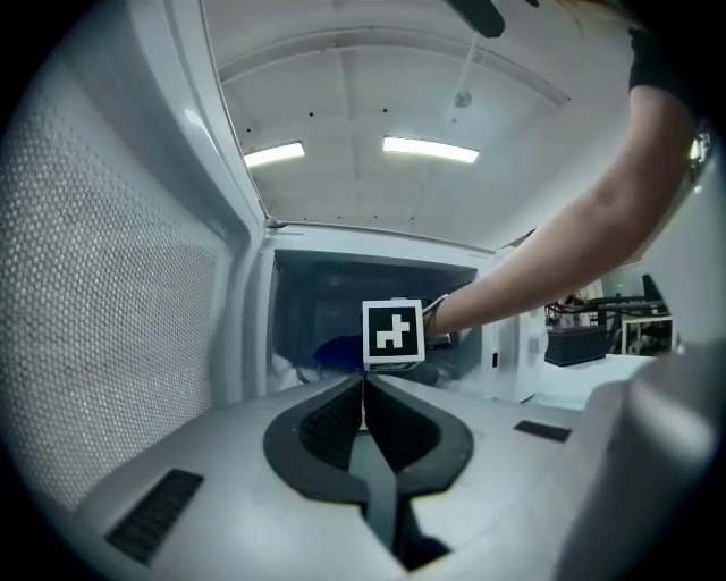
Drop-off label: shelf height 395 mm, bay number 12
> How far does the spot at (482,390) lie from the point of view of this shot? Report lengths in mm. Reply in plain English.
The spot at (482,390) is at a depth of 208 millimeters.
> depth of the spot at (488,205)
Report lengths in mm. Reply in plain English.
The distance between the camera and the spot at (488,205) comes out to 3086 millimeters.
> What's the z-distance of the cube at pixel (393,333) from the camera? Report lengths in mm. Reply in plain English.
Relative to the camera, the cube at pixel (393,333) sits at a depth of 171 millimeters.
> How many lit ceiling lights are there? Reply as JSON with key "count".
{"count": 2}
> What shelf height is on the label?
The label gives a shelf height of 395 mm.
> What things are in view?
In view are a gripper, a black-and-white marker, a person's arm, a blue item, a white perforated panel and ceiling lights.
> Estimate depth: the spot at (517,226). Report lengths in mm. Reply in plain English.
The spot at (517,226) lies at roughly 2417 millimeters from the camera.
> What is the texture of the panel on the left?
It is covered in a mesh-like pattern of many small dots or holes.
